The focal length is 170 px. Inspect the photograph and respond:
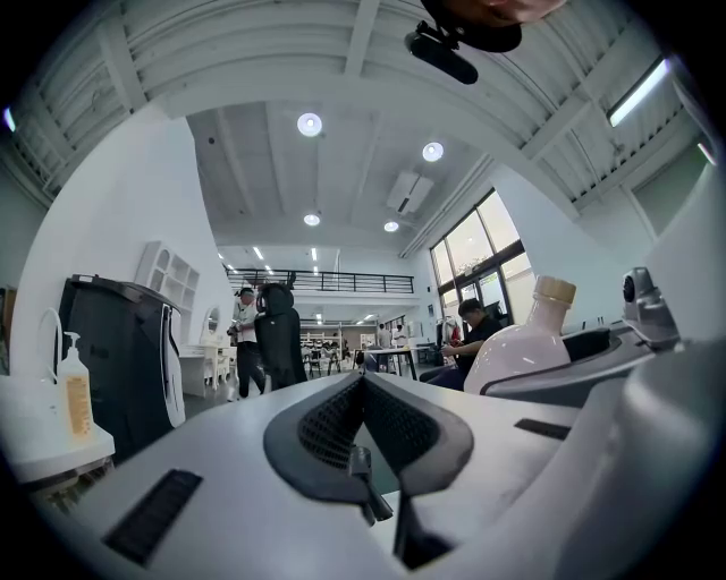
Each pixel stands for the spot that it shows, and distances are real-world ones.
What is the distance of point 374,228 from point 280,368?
6942 millimetres

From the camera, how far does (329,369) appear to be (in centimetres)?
466.5

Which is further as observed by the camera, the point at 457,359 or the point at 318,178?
the point at 318,178

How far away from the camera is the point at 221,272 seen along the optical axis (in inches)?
117.89

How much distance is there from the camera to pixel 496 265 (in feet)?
12.312

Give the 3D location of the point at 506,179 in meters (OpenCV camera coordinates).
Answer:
(3.440, -2.663, 2.934)

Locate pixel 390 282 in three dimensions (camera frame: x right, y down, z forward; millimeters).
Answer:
(1183, -336, 7029)

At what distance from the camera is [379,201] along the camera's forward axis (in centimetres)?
581.4

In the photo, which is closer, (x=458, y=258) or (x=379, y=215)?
(x=458, y=258)

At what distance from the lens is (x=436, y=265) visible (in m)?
6.295

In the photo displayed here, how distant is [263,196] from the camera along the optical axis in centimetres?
513.9

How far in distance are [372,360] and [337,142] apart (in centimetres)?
547.0

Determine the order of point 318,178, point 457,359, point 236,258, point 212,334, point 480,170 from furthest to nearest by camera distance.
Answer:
point 236,258, point 318,178, point 480,170, point 212,334, point 457,359

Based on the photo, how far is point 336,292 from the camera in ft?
20.431

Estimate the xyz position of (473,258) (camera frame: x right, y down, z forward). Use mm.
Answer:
(3295, -947, 4518)

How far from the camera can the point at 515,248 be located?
10.461ft

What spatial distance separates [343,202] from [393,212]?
1.957m

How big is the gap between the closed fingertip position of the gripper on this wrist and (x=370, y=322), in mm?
7121

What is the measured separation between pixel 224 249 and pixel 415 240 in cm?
791.9

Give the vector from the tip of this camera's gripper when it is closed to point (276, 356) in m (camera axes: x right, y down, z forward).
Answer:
(-0.488, 0.314, 0.755)

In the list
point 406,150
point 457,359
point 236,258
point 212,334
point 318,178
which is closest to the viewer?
point 457,359

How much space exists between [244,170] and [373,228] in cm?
521.0

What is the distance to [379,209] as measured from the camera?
20.125 feet

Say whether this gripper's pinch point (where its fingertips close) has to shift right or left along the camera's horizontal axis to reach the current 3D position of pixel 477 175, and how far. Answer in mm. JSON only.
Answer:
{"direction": "right", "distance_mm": 3133}

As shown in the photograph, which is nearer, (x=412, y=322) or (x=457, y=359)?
(x=457, y=359)

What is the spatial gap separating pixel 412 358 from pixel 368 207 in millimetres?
5692

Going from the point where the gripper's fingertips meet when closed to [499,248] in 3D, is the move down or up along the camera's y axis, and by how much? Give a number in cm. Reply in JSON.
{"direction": "up", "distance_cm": 113.6}
